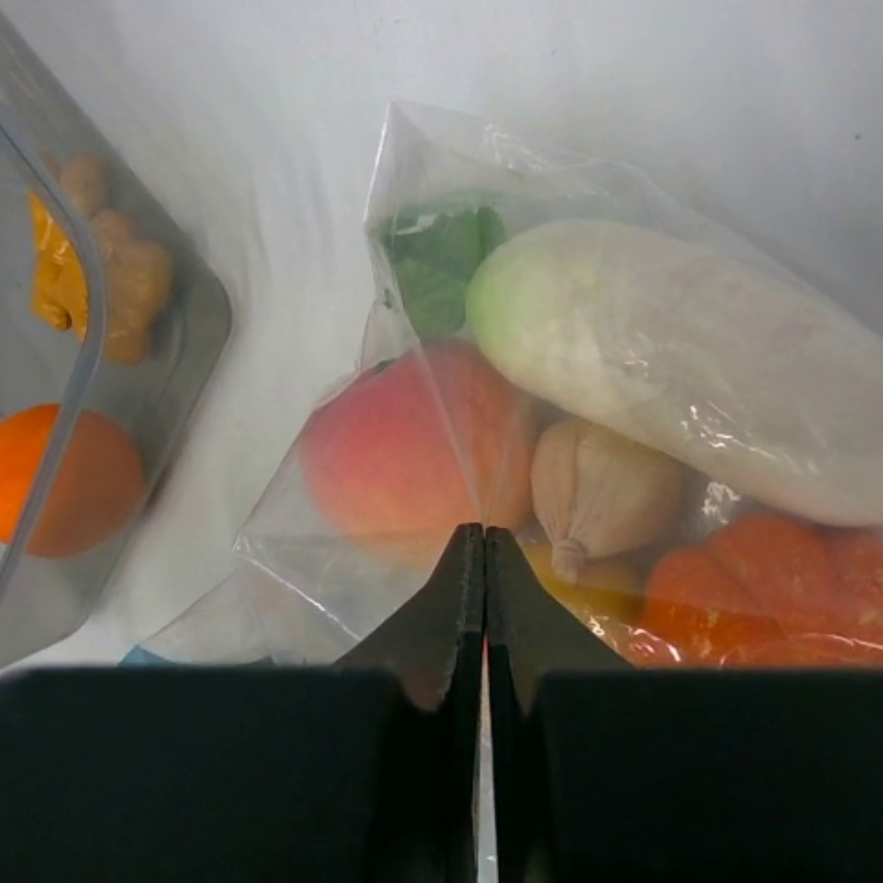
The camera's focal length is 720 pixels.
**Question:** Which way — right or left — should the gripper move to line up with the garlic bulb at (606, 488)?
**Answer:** right

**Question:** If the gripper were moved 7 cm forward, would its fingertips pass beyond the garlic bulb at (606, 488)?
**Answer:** yep

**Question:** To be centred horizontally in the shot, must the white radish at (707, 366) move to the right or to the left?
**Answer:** left

